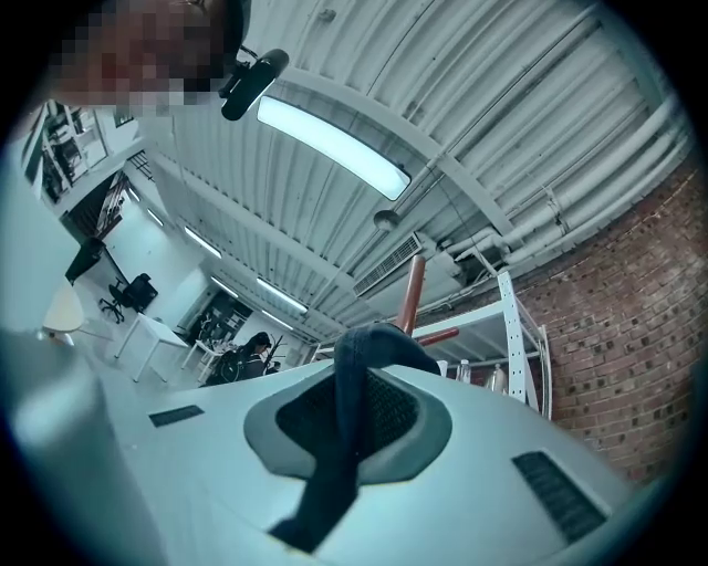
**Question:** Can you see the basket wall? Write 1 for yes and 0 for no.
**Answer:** 0

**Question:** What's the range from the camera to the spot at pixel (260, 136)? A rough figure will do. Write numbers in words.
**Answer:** four feet

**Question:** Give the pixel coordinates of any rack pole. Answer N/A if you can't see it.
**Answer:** (409, 290)

